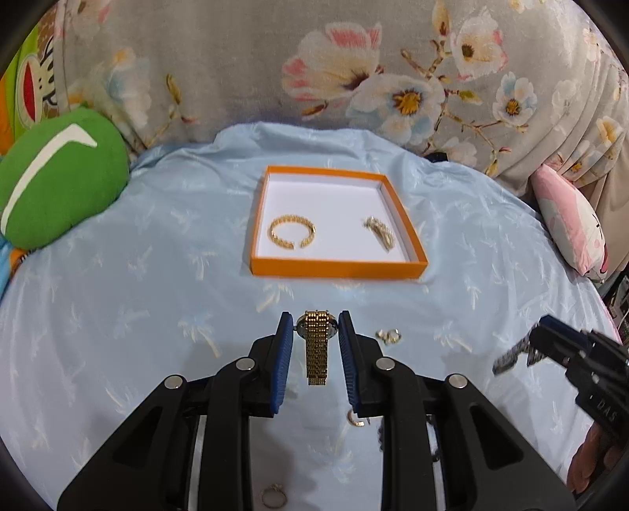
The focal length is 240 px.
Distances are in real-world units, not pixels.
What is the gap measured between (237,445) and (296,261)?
0.21 meters

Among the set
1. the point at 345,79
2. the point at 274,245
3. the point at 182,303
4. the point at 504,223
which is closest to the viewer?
the point at 182,303

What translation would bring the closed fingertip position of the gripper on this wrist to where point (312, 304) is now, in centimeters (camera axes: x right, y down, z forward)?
(-0.2, 1.5, 11.4)

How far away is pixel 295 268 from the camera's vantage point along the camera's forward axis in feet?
0.84

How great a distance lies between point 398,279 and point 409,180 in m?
0.24

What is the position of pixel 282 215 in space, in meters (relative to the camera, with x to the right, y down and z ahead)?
(-0.044, -0.055, 0.329)

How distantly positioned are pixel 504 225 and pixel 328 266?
0.46m

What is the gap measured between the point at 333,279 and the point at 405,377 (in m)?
0.20

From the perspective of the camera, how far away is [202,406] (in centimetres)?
6.2

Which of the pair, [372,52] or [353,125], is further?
[353,125]

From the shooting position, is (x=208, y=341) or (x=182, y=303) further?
(x=182, y=303)

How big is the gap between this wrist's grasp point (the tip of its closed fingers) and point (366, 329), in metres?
0.12

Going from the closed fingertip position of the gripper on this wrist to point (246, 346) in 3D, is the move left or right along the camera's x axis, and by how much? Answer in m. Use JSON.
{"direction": "left", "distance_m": 0.062}

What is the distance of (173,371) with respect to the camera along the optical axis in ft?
0.56

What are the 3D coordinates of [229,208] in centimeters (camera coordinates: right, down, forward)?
(-12.7, -7.1, 34.3)

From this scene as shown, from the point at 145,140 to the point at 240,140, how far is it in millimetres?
234

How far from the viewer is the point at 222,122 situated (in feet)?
1.36

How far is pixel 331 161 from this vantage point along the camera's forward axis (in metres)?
0.44

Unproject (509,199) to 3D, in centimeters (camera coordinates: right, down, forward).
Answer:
(55.2, -16.0, 50.8)

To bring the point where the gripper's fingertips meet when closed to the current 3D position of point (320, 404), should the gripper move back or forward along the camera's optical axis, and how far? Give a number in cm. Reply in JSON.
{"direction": "forward", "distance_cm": 4.3}

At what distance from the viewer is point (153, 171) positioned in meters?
0.38

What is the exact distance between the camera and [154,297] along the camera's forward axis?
0.22 meters

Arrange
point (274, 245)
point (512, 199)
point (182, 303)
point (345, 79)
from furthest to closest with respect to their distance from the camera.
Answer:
point (512, 199), point (345, 79), point (274, 245), point (182, 303)

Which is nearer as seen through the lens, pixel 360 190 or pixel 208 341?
pixel 208 341

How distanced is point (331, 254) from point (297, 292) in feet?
0.24

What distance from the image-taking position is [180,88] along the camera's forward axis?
0.33m

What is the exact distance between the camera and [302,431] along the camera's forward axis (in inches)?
6.06
